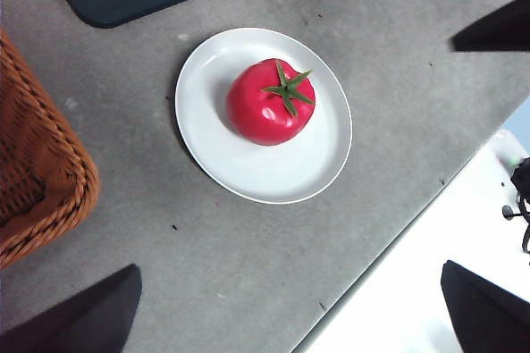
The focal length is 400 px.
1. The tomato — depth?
0.364 m
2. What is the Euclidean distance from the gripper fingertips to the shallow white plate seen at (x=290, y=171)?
0.295 m
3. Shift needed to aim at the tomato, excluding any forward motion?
left by 0.020 m and up by 0.008 m
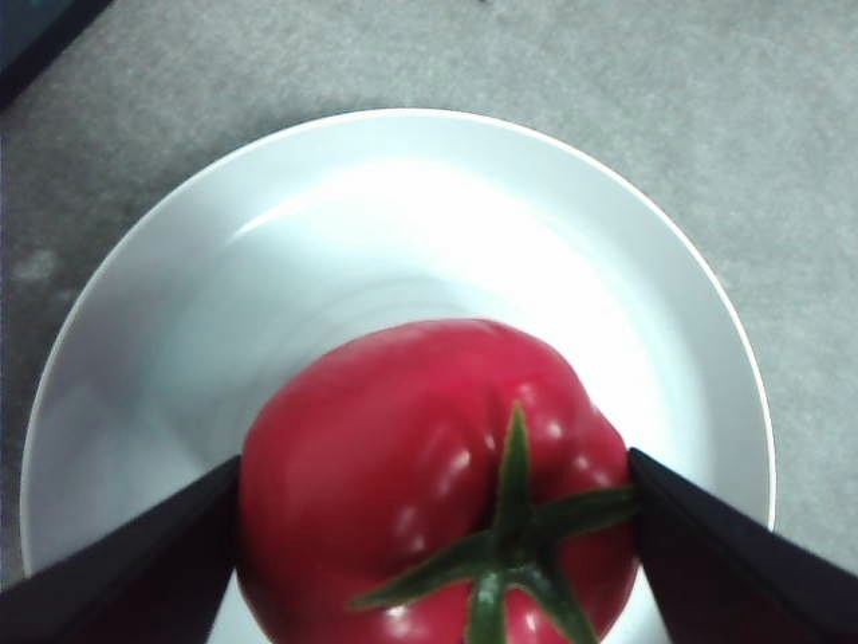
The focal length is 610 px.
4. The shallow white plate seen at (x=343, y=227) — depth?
0.169 m
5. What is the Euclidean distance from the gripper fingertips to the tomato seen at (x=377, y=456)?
0.026 m
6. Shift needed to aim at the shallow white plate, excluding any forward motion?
left by 0.027 m and up by 0.037 m
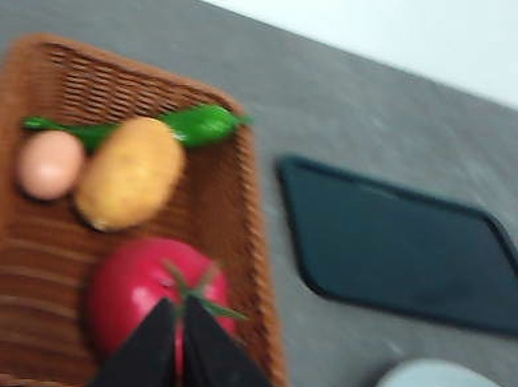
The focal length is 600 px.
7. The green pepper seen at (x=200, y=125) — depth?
0.470 m
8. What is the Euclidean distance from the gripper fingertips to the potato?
0.265 m
